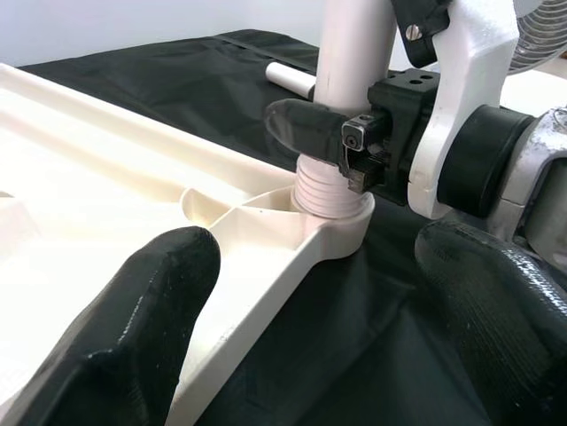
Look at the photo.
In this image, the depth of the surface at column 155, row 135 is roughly 26.5 cm.
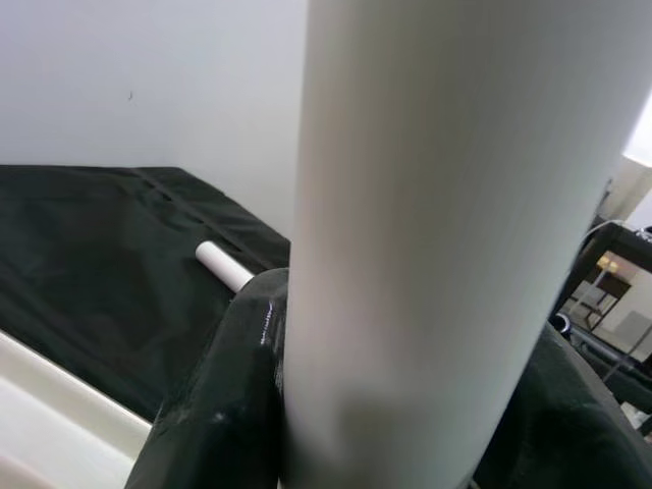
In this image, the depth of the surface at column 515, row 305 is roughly 6.2 cm.
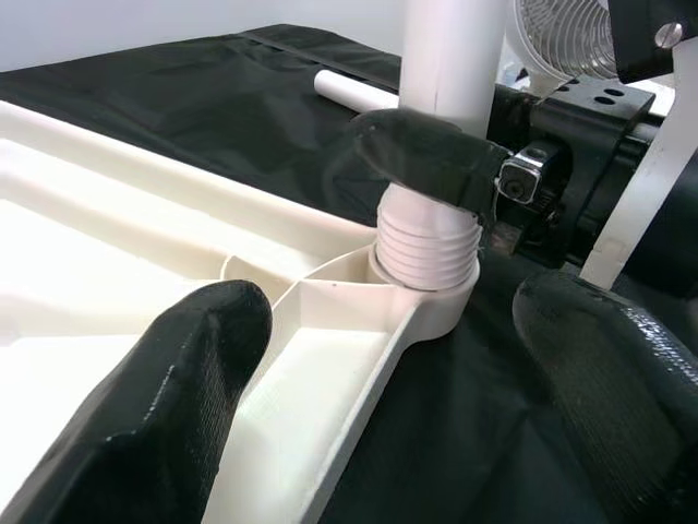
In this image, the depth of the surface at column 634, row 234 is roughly 13.1 cm.
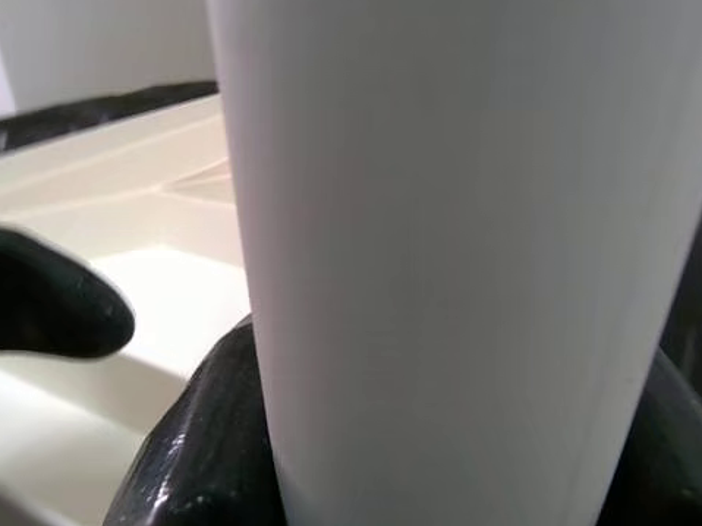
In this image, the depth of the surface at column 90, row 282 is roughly 13.1 cm.
